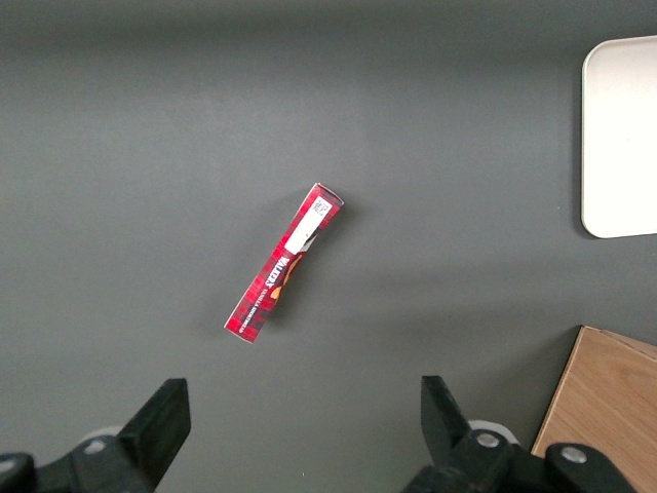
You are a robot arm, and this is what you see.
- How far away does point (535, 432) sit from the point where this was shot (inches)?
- Around 24.7 inches.
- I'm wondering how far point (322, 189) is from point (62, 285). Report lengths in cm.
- About 40.2 centimetres, straight-line.
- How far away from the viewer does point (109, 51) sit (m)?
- Approximately 0.517 metres.
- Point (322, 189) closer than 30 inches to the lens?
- Yes
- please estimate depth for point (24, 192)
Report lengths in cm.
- About 54.3 centimetres.
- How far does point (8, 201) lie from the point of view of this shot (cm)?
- 53.6 centimetres, roughly.
